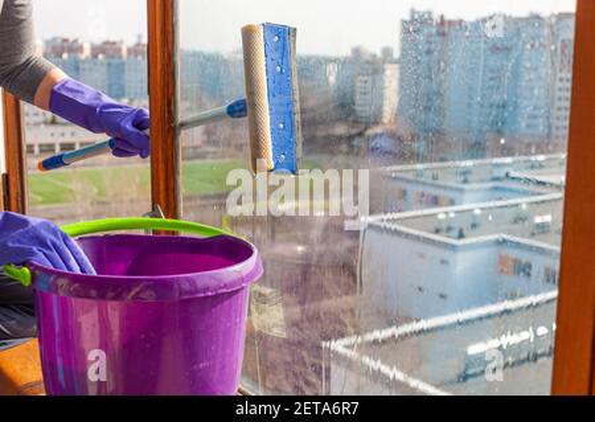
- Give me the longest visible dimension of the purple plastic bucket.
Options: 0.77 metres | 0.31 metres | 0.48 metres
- 0.31 metres
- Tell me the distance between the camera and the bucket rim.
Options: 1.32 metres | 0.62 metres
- 1.32 metres
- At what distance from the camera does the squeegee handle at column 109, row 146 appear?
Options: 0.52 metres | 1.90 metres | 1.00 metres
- 1.90 metres
